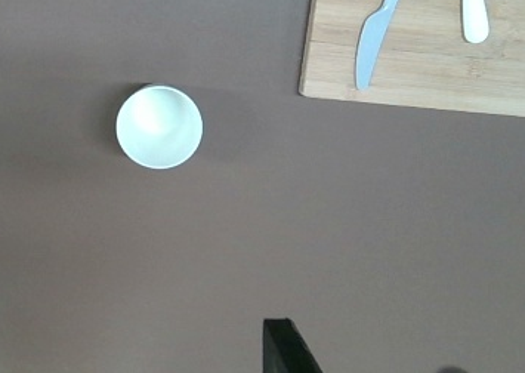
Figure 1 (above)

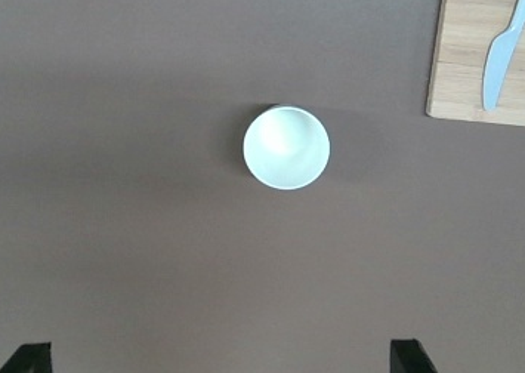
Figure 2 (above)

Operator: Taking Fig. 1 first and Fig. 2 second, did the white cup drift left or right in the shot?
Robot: right
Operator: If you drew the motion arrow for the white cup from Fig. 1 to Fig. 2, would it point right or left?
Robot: right
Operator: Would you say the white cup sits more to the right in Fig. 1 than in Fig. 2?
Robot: no
